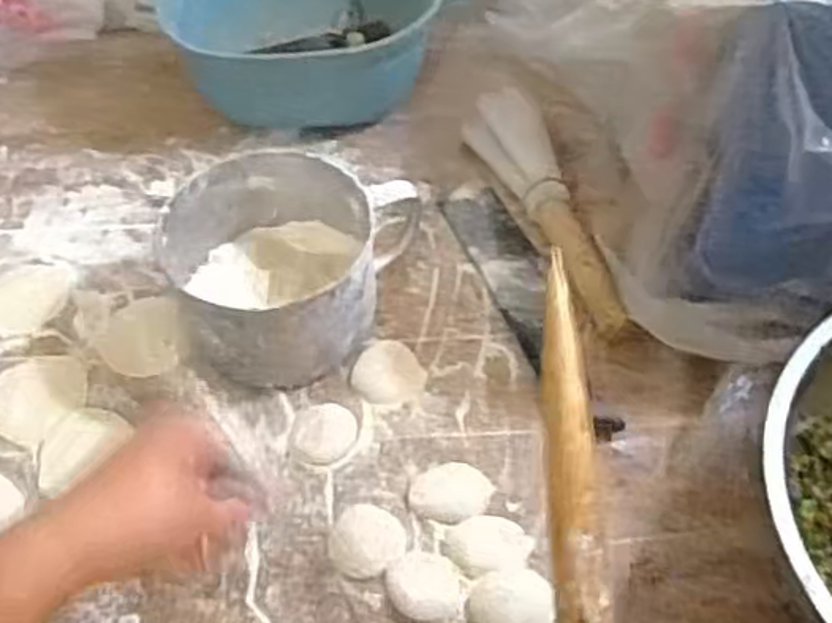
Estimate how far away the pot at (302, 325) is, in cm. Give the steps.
Edge pixels: (157, 229), (414, 229)
Real size parallel to the image plane ≈ 17.8 cm
Size in pixels = 414 - 157 = 257 px
Focal length ≈ 960 px
Distance from the camera = focal length * real size / size in pixels = 960 * 17.8 / 257 = 66.5 cm
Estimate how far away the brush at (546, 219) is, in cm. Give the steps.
Edge pixels: (475, 99), (630, 321)
Real size parallel to the image plane ≈ 20.4 cm
Size in pixels = sqrt((630 - 475)^2 + (321 - 99)^2) = 271 px
Distance from the camera = focal length * real size / size in pixels = 960 * 20.4 / 271 = 72.3 cm
